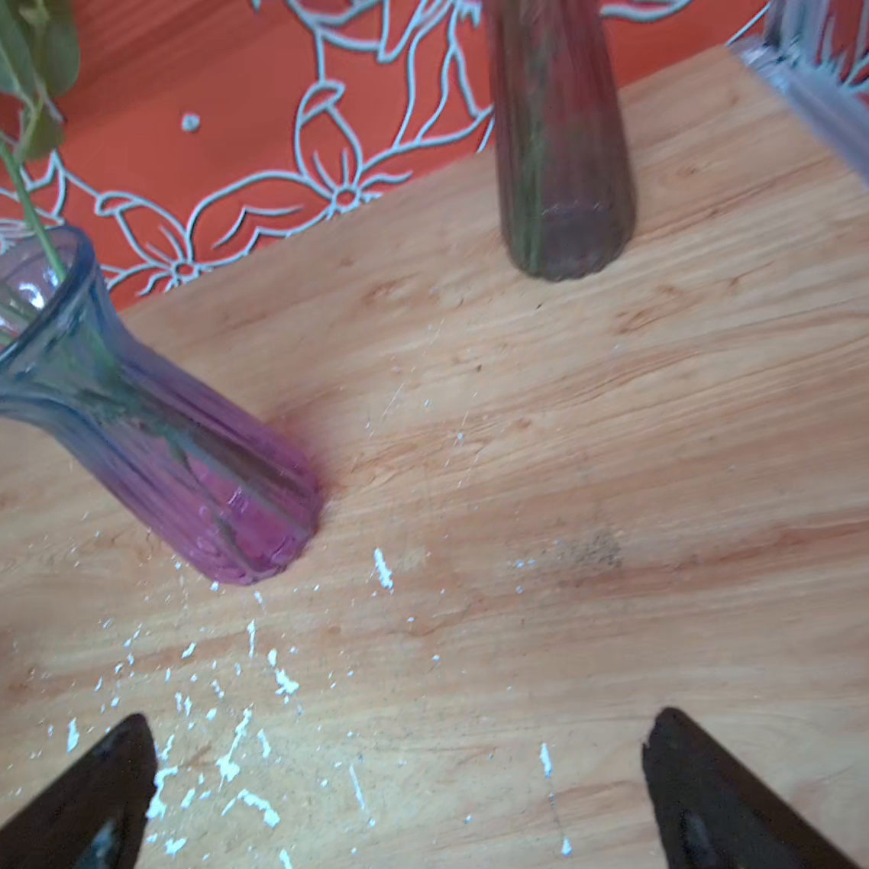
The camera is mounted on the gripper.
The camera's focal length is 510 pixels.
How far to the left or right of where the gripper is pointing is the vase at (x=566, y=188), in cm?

right by 11.7

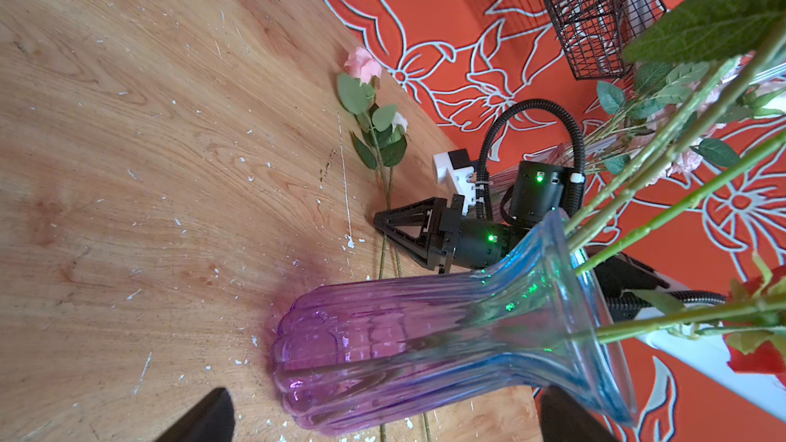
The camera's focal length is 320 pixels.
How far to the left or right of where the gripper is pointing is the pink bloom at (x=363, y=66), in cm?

left by 2.4

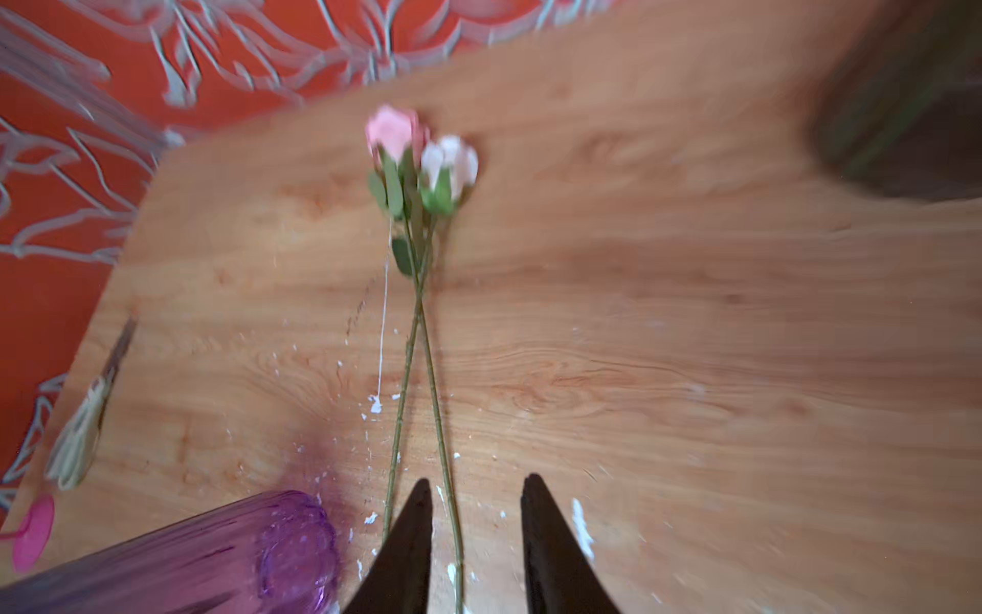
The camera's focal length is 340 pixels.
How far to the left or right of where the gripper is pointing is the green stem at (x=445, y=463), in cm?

left by 2.3

